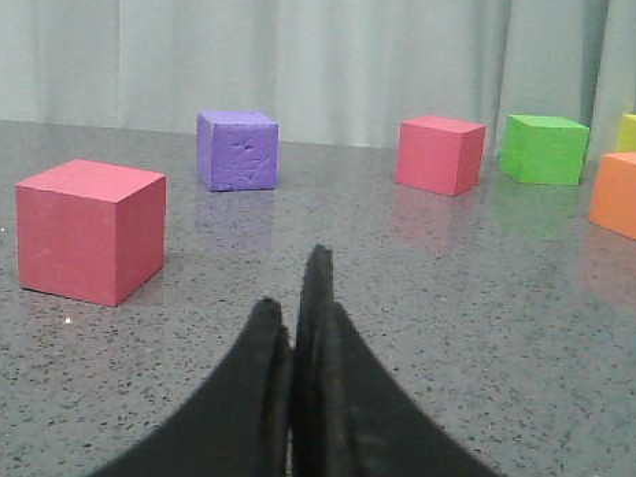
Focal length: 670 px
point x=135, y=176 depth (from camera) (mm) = 390
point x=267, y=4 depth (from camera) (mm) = 740
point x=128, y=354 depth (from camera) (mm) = 325
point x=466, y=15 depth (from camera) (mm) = 737
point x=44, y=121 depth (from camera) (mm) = 778
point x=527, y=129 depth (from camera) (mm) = 668
